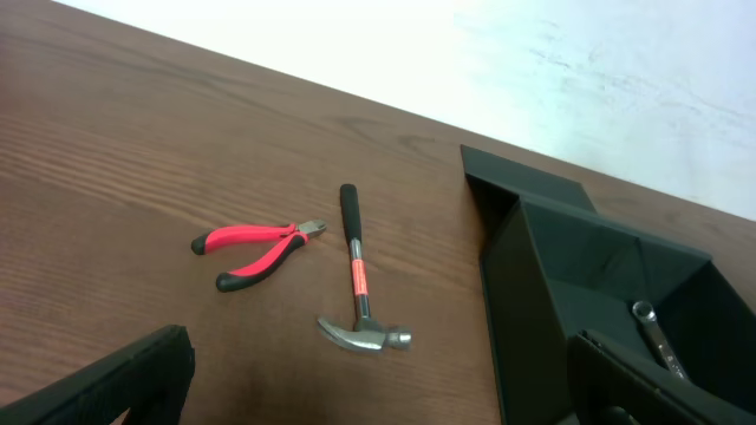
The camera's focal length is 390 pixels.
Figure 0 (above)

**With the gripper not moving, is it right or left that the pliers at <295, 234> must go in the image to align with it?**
right

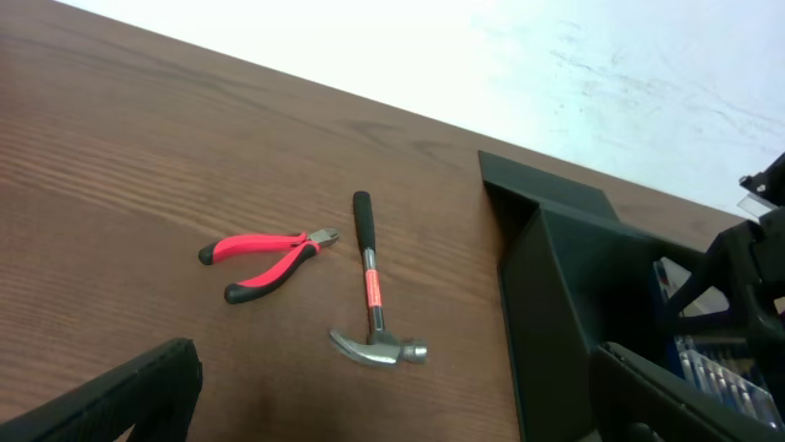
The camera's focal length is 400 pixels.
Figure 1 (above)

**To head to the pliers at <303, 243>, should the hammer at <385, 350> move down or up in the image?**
up

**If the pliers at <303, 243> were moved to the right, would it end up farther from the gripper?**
no

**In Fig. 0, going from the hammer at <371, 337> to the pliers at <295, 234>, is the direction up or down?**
up

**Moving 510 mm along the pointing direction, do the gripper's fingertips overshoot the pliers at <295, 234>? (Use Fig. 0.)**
yes

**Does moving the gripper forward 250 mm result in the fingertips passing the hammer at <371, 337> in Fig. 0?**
yes

